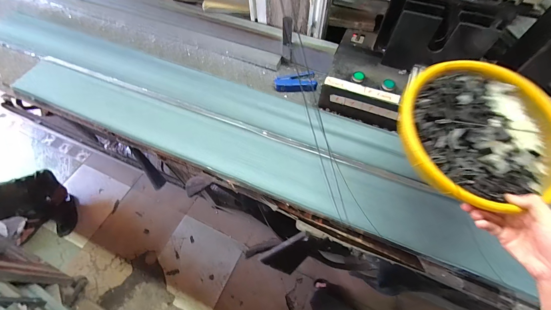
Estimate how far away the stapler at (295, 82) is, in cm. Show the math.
Endpoints: (273, 83), (316, 80)
Physical span ≈ 11.7 cm
Span in the image = √((316 − 273)² + (83 − 80)²) = 43 px
Focal length ≈ 240 px
Distance = focal length × physical span / span in the image = 240 × 11.7 / 43 = 65.3 cm
